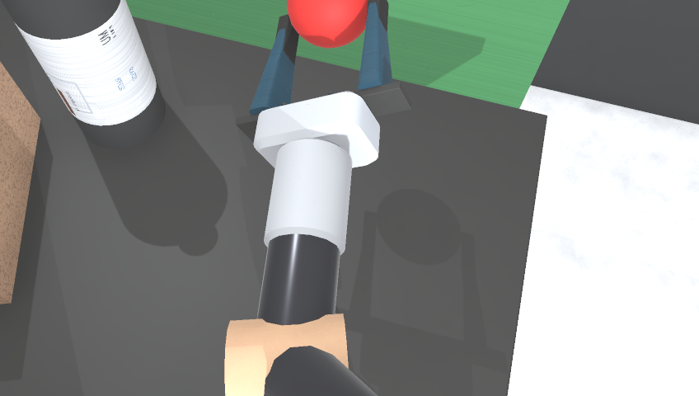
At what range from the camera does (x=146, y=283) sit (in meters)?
0.54

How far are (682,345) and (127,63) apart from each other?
1.12 m

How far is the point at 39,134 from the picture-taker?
1.994 ft

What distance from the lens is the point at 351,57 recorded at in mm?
948

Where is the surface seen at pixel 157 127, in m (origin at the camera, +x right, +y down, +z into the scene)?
(-0.198, -0.073, 0.612)

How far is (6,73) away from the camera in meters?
0.55

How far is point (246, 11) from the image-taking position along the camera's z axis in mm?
925

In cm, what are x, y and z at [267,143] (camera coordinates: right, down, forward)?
(-5.2, -3.4, 37.5)

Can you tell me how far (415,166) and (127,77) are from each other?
0.29 metres

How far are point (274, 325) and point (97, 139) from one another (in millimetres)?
376

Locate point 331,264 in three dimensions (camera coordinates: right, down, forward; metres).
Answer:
(-0.010, 0.037, 0.334)

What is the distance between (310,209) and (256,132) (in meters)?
0.08

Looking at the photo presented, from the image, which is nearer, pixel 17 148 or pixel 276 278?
pixel 276 278

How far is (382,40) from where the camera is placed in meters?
0.40

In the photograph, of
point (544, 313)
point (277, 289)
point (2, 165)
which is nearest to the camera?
point (277, 289)

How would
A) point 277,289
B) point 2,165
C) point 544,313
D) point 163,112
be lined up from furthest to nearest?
point 544,313
point 163,112
point 2,165
point 277,289

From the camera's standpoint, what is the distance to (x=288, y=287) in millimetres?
317

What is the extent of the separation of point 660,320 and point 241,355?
111.6cm

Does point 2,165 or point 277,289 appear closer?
point 277,289

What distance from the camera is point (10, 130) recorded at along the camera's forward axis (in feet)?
1.80

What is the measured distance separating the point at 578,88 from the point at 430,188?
3.187 feet

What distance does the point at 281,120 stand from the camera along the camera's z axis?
14.77 inches

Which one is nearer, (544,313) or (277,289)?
(277,289)
